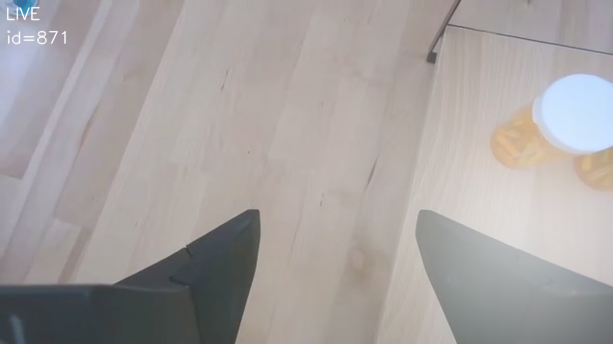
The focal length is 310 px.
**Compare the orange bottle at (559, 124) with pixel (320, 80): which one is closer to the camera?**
orange bottle at (559, 124)

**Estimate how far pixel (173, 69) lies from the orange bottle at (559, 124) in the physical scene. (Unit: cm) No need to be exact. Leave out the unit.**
33

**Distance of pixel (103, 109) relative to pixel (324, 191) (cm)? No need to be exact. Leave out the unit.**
25

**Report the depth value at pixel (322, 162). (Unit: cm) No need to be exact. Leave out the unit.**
29

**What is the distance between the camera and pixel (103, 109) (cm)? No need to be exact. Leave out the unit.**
32

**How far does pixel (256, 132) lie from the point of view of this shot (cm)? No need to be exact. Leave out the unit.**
30

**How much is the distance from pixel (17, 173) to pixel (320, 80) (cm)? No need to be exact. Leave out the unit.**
32

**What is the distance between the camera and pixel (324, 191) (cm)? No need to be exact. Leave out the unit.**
29

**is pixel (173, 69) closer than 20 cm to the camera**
No.

